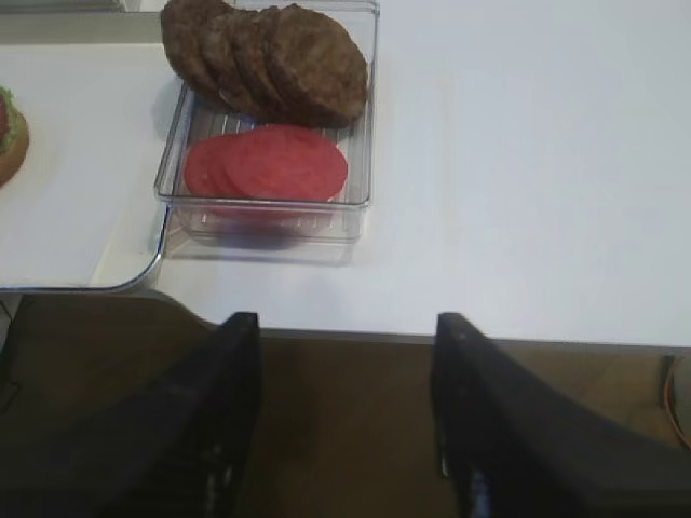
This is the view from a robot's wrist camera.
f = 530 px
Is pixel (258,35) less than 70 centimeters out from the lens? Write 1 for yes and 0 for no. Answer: 1
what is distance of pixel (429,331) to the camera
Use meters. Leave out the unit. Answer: 0.323
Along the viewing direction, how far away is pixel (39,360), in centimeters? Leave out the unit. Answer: 109.6
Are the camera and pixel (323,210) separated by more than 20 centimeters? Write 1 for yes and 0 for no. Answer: 1
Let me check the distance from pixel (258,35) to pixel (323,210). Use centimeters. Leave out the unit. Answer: 14.0
